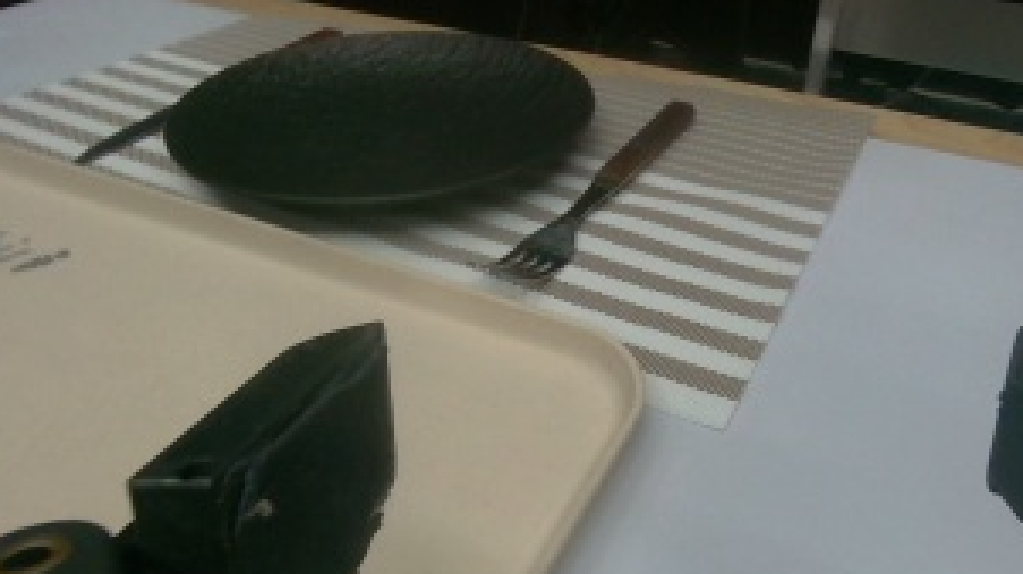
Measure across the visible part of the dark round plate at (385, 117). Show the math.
Real span: about 20.3 cm
Edge pixels: (171, 117), (589, 117)
Span in pixels = 589 - 171 = 418 px
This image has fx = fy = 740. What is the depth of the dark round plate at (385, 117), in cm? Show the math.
Depth = focal length * real span / span in pixels = 740 * 20.3 / 418 = 35.9 cm
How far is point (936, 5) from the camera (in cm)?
151.4
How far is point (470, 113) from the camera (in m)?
0.397
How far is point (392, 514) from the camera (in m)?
0.206
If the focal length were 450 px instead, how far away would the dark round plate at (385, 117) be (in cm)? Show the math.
Depth = focal length * real span / span in pixels = 450 * 20.3 / 418 = 21.9 cm
